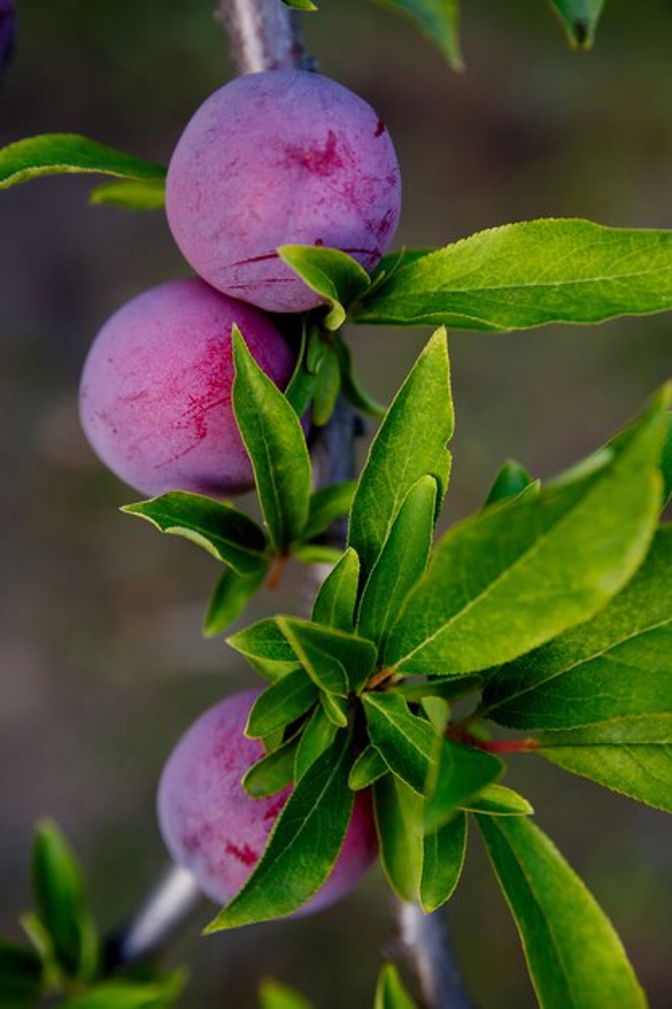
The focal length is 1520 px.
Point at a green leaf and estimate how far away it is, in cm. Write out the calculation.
Position in the image: (534, 563)
Endpoints: (392, 666), (659, 450)
Apparent span = √((659 - 392)² + (666 - 450)²) = 343 px
Physical span ≈ 5.2 cm
Depth = focal length · physical span / apparent span = 1520 · 5.2 / 343 = 23.0 cm
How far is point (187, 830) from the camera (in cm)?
31.4
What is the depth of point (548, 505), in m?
0.222
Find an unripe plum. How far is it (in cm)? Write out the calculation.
Position in the image: (281, 184)
Endpoints: (182, 252), (377, 116)
Apparent span = √((377 - 182)² + (252 - 116)²) = 238 px
Physical span ≈ 4.3 cm
Depth = focal length · physical span / apparent span = 1520 · 4.3 / 238 = 27.5 cm
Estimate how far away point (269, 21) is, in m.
0.296
